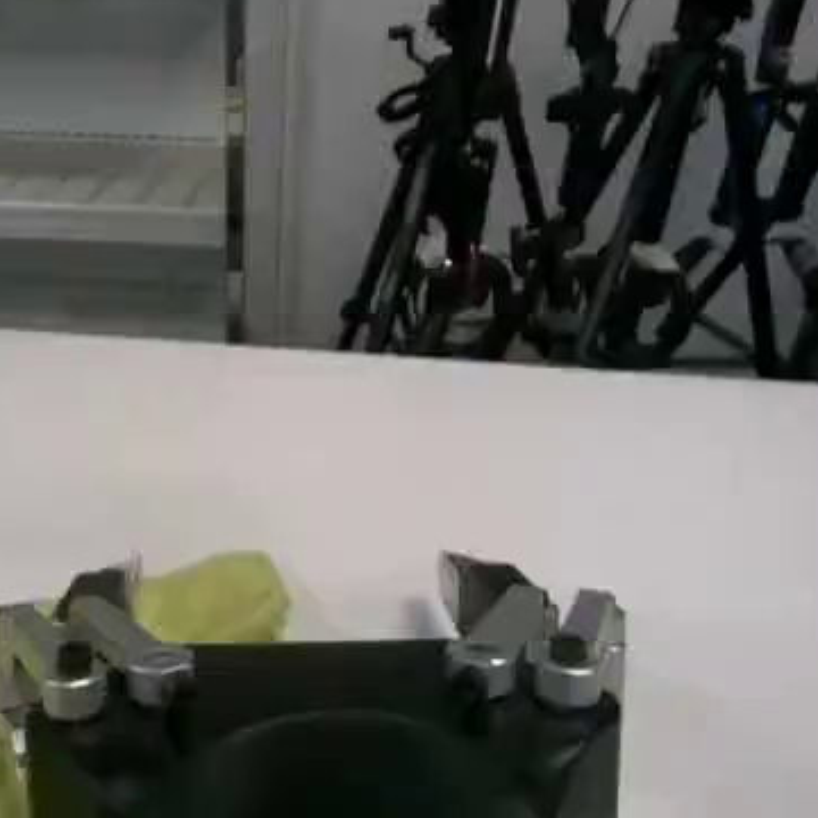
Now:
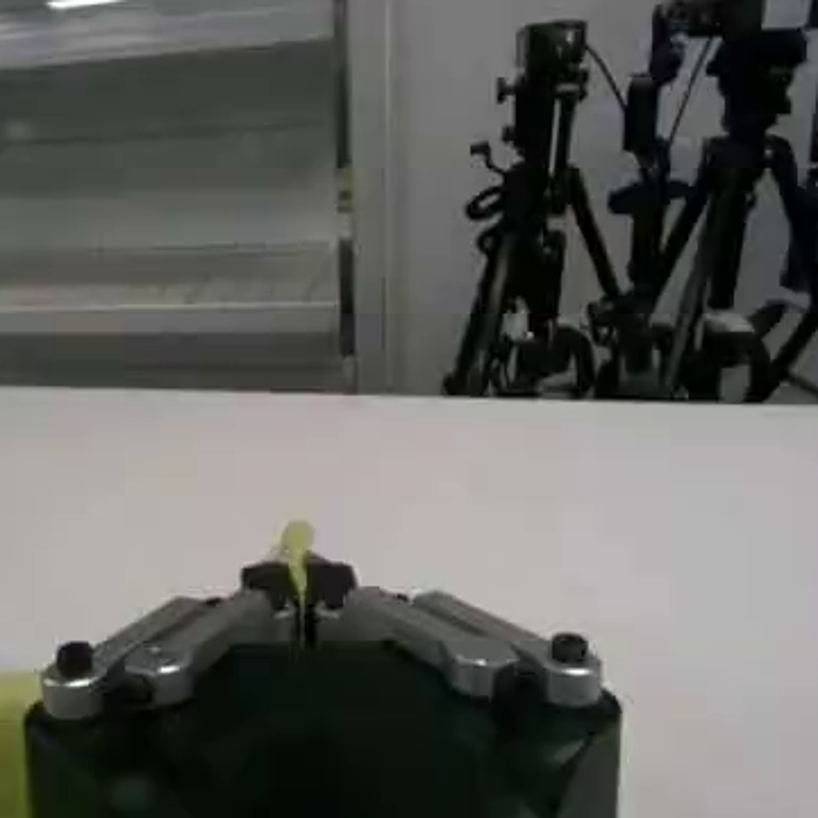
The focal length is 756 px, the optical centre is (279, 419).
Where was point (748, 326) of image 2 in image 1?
[674, 263]
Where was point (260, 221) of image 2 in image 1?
[135, 106]
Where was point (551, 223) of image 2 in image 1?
[480, 130]
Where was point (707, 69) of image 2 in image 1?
out of view
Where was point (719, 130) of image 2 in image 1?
[669, 34]
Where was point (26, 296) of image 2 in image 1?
out of view
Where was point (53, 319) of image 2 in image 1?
out of view
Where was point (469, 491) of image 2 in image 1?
[408, 518]
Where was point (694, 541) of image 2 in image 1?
[756, 622]
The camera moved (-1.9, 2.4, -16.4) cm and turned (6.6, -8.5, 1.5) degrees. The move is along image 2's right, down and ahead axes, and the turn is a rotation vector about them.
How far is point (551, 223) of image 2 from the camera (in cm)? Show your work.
In image 1: (480, 130)
Lens distortion: small
Without the rotation = (480, 130) rotated by (-6.6, 8.5, -1.5) degrees = (589, 208)
Disparity in x = 589 - 551 = 38 px
Pixels from centre = 589 - 279 = 310 px
Depth = (focal length * move right - pixels from centre * move ahead) / disparity = (756 * (-1.9) - 310 * (-16.4)) / 38 = (-1436.4 - (-5084)) / 38 = 3647.6 / 38 = 96.0 cm
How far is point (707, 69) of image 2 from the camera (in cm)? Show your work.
In image 1: out of view, so can't triangulate
Depth by eye ≈ 100.6 cm
